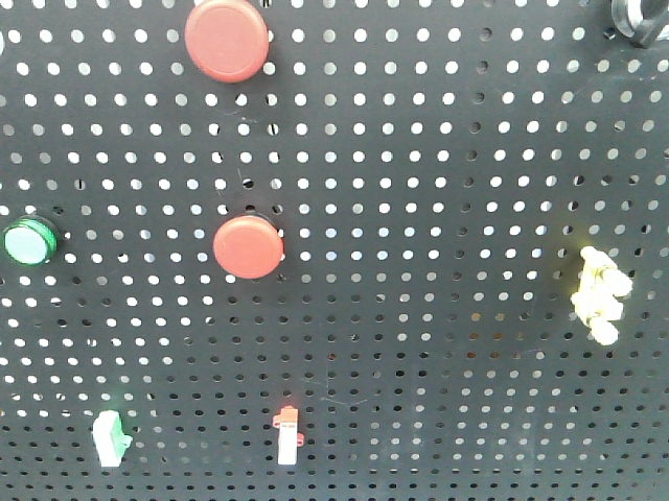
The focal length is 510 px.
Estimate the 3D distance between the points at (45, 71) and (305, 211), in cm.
15.5
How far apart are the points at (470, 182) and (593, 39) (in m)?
0.09
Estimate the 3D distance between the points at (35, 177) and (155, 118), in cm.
8.0
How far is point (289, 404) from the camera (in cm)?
36.9
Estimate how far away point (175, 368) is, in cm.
35.4
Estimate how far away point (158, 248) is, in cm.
31.2
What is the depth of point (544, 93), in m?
0.28
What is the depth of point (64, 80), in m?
0.27
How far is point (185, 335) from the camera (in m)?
0.34
